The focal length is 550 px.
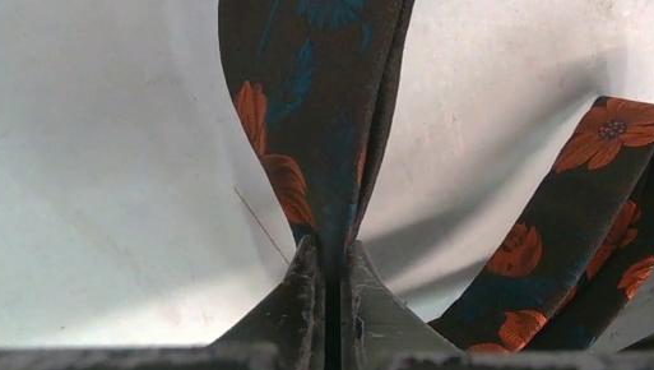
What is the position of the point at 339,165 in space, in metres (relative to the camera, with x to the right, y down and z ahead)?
(0.003, -0.004, 0.122)

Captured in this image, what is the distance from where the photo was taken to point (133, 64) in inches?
5.81

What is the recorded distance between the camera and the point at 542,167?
208 mm

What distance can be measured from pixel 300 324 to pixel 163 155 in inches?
3.42

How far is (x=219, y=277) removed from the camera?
6.77 inches

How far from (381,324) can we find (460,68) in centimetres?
12.1

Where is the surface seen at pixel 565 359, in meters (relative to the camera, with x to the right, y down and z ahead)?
(0.015, 0.011, 0.034)

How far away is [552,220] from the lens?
0.184 m

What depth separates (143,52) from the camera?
0.148 m

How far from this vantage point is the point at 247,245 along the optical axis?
173 mm

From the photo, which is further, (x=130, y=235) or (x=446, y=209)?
(x=446, y=209)

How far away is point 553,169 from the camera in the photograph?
193 mm

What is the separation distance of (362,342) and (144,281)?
0.104m

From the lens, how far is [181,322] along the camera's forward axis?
0.563ft

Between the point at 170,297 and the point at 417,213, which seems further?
the point at 417,213

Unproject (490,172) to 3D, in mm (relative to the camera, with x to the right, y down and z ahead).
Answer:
(60, -4, 200)

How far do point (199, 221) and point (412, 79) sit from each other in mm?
81

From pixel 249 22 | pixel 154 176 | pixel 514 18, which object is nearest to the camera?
pixel 249 22

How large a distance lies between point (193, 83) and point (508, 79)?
109mm

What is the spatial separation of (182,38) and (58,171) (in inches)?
1.91

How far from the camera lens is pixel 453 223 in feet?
0.654

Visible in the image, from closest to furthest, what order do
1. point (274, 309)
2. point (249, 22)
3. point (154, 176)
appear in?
point (274, 309)
point (249, 22)
point (154, 176)
